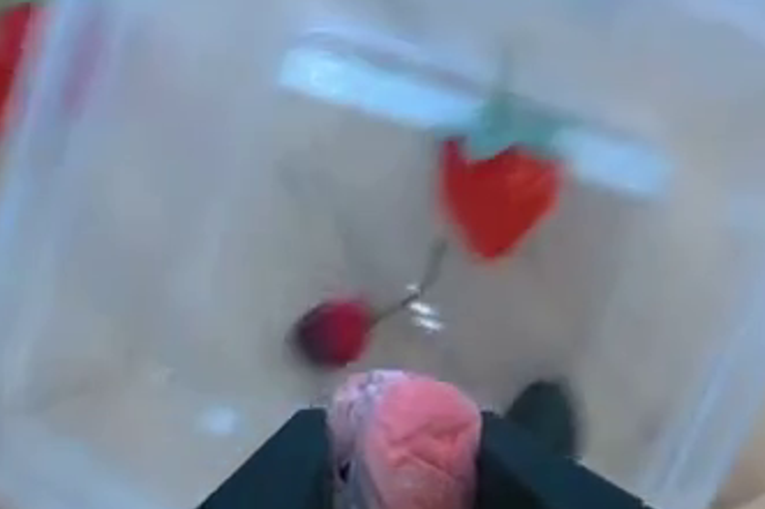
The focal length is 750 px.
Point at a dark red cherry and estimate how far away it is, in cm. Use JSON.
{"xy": [333, 329], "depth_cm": 22.1}
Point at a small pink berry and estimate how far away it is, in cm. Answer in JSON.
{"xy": [403, 463], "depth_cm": 8.7}
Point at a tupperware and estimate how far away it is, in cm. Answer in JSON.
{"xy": [128, 248], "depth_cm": 25.8}
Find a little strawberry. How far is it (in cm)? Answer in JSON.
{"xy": [500, 193], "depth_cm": 20.2}
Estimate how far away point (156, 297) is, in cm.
25.6
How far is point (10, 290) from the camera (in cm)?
18.8
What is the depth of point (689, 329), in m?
0.208
